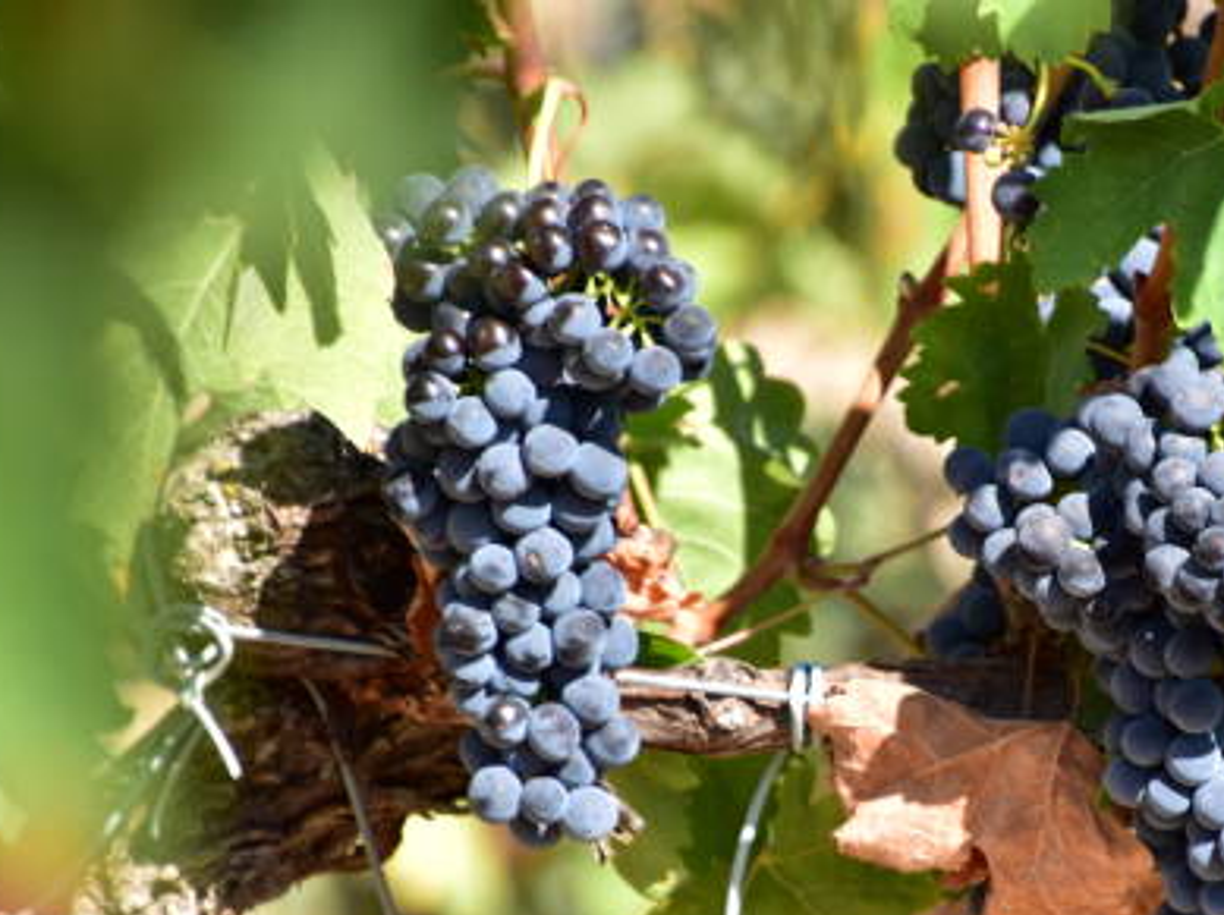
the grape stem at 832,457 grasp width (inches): 0.3
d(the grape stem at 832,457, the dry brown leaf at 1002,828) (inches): 5.6
